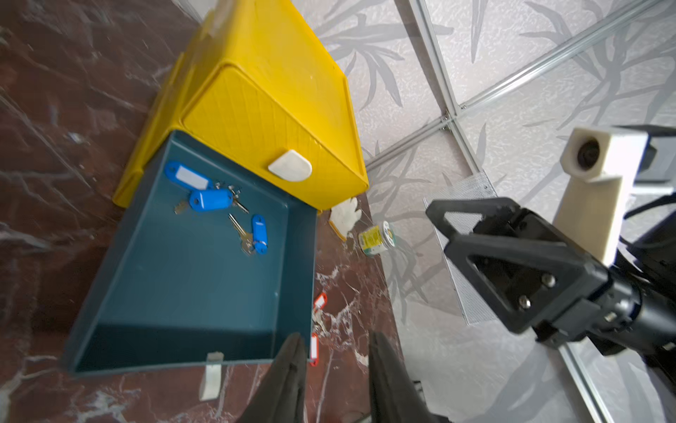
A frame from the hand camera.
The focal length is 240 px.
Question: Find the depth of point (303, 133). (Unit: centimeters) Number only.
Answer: 21.0

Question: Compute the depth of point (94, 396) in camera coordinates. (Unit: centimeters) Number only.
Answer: 20.3

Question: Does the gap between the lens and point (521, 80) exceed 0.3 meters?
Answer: Yes.

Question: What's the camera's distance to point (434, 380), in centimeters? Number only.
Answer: 68.1

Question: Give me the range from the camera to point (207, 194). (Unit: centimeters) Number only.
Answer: 26.2

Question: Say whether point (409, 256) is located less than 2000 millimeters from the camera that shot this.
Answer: Yes.

